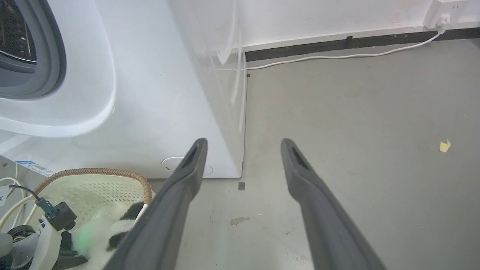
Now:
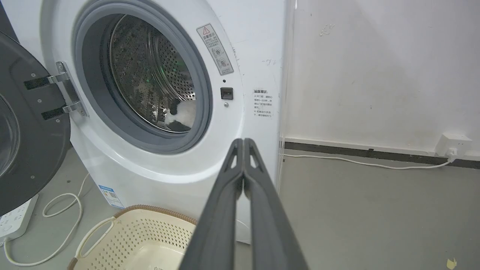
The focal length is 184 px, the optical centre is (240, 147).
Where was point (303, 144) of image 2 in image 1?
[266, 49]
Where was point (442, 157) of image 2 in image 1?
[431, 30]
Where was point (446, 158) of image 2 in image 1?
[436, 31]
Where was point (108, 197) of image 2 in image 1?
[39, 171]
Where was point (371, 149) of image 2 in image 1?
[349, 37]
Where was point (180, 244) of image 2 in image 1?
[136, 201]
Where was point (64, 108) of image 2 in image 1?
out of view
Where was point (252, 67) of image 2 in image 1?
out of view
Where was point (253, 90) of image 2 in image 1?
out of view
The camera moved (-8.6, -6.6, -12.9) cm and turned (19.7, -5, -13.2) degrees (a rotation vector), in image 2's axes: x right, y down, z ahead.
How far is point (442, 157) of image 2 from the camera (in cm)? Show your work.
Same point in image 1: (431, 30)
Lens distortion: too large to triangulate
Estimated depth ≈ 73.1 cm
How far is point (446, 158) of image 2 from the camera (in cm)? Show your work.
Same point in image 1: (436, 31)
Lens distortion: too large to triangulate
Estimated depth ≈ 73.0 cm
